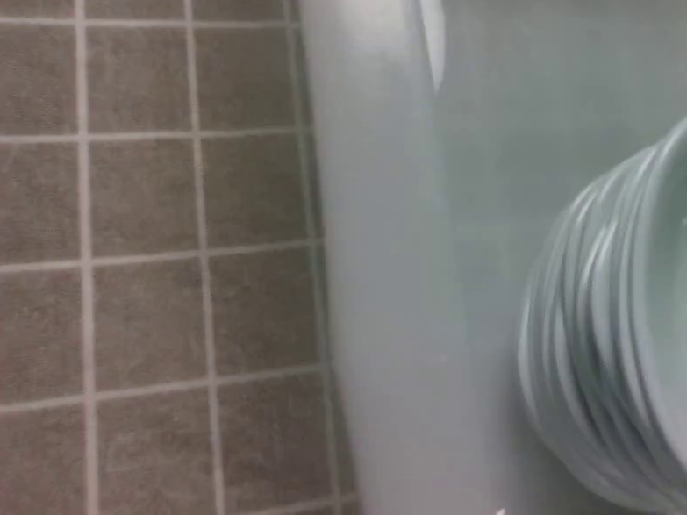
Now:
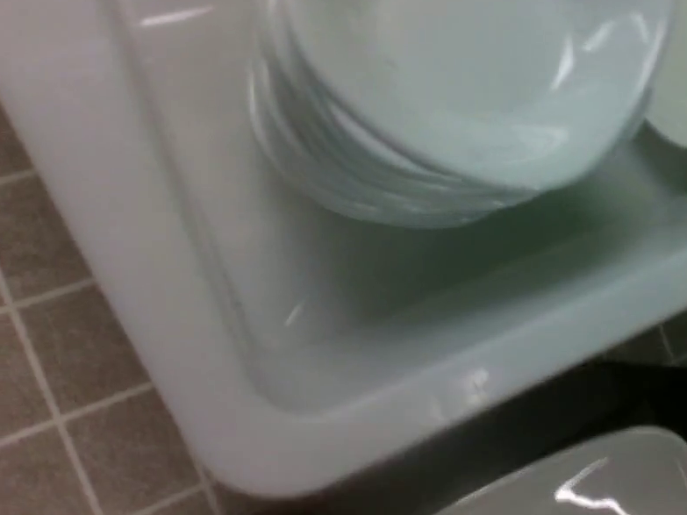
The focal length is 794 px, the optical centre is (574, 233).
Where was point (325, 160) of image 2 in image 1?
[609, 443]
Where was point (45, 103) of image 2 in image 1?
[381, 381]
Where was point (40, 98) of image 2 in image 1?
[378, 375]
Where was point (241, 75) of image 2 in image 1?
[501, 294]
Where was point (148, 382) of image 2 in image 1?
out of view
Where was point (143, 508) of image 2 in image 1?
out of view
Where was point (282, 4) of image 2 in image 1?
[619, 281]
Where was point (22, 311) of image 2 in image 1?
out of view
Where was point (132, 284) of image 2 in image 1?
out of view
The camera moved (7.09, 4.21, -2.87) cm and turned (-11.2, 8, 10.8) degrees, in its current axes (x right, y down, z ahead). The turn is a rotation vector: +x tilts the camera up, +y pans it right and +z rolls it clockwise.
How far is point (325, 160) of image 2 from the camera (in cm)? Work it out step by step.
Match in image 1: (609, 443)
Lens distortion: small
With the camera's turn undone = (609, 443) rotated by (11.2, -8, -10.8) degrees = (522, 284)
Disparity in x = 522 − 325 = 197 px
Pixels from centre = 522 − 574 = -52 px
Depth = (focal length × move right − pixels from centre × move ahead) / disparity = (794 × 7.09 − (-52) × (-2.87)) / 197 = (5629.46 − 149.24) / 197 = 5480.22 / 197 = 27.8 cm
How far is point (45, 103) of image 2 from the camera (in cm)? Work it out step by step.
Match in image 1: (381, 381)
Lens distortion: small
With the camera's turn undone = (381, 381) rotated by (11.2, -8, -10.8) degrees = (282, 272)
Disparity in x = 282 − 45 = 237 px
Pixels from centre = 282 − 574 = -292 px
Depth = (focal length × move right − pixels from centre × move ahead) / disparity = (794 × 7.09 − (-292) × (-2.87)) / 237 = (5629.46 − 838.04) / 237 = 4791.42 / 237 = 20.2 cm
